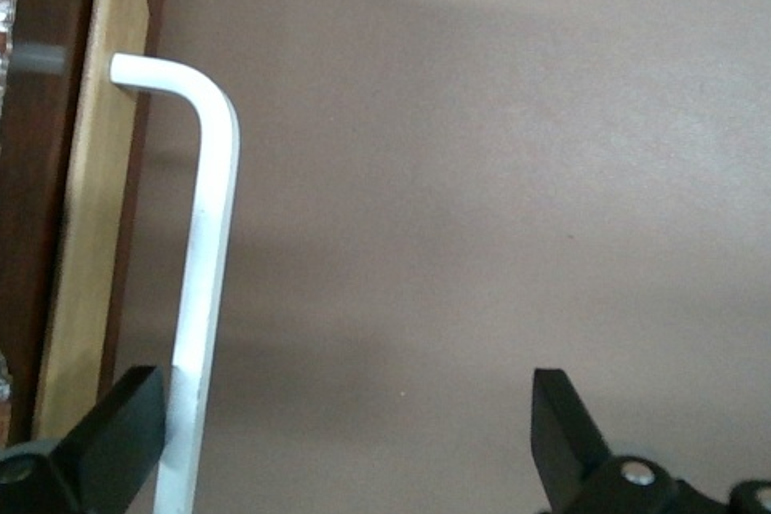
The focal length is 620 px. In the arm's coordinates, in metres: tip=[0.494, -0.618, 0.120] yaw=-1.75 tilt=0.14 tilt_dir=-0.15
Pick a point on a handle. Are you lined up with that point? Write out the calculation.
Handle: at (210, 242)
Spot straight below the gripper: (369, 313)
Error right in the image: about -0.031 m
Error up in the image: about 0.044 m
Image right, in the arm's axes = (cos(yaw), sin(yaw)) = (cos(-1.75), sin(-1.75)) = (-0.178, -0.984)
Image up, in the arm's axes = (-sin(yaw), cos(yaw)) = (0.984, -0.178)
Move = error right * image right + error up * image up = -0.031 * (-0.178, -0.984) + 0.044 * (0.984, -0.178) = (0.049, 0.023) m
New position = tip + move = (0.494, -0.618) + (0.049, 0.023) = (0.543, -0.595) m
Length of the move = sqrt(0.049^2 + 0.023^2) = 0.054 m
Lined up (within 0.02 m)? 0.054 >= 0.02, so no
